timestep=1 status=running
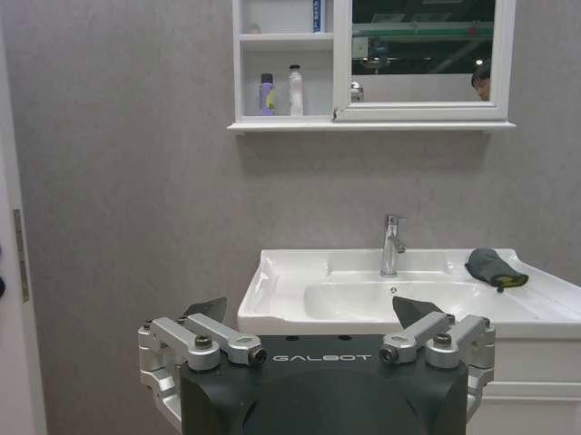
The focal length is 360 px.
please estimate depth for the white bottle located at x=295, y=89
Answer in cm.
The camera is separated from the white bottle located at x=295, y=89 by 98 cm.
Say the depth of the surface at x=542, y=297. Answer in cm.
The estimated depth of the surface at x=542, y=297 from the camera is 86 cm.
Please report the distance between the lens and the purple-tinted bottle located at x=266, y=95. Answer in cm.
The distance from the camera to the purple-tinted bottle located at x=266, y=95 is 97 cm.
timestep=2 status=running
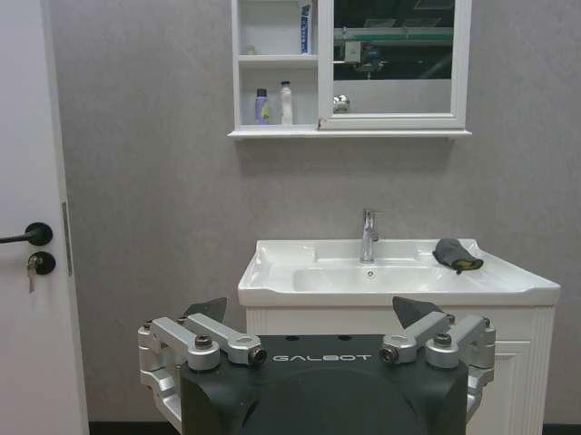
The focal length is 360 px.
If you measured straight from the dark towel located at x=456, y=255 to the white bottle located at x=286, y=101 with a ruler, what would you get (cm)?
Going straight from the dark towel located at x=456, y=255 to the white bottle located at x=286, y=101 covers 73 cm.
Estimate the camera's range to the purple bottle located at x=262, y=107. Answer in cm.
Along the camera's viewing axis, the purple bottle located at x=262, y=107 is 114 cm out.
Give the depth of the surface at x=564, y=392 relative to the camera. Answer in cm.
The distance from the camera to the surface at x=564, y=392 is 132 cm.
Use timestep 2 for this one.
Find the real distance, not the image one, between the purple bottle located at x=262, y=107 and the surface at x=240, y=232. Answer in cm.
The actual distance between the purple bottle located at x=262, y=107 and the surface at x=240, y=232 is close to 43 cm.
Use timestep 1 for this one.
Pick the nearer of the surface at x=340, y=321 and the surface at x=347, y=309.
Looking at the surface at x=340, y=321 and the surface at x=347, y=309, the camera sits closer to the surface at x=340, y=321.
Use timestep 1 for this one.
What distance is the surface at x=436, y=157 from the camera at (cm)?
In camera coordinates, the surface at x=436, y=157 has a depth of 106 cm.
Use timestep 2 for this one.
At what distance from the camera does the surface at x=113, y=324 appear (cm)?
The picture puts the surface at x=113, y=324 at a depth of 132 cm.
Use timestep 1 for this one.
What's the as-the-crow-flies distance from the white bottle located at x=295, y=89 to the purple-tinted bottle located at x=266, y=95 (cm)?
Going straight from the white bottle located at x=295, y=89 to the purple-tinted bottle located at x=266, y=95 covers 8 cm.
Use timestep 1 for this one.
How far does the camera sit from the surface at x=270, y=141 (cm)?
From the lens, the surface at x=270, y=141 is about 106 cm away.
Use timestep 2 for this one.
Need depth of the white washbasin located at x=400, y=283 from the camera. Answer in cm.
Measured from the camera, the white washbasin located at x=400, y=283 is 113 cm away.
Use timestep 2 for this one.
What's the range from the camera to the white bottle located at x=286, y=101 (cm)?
Relative to the camera, the white bottle located at x=286, y=101 sits at a depth of 115 cm.
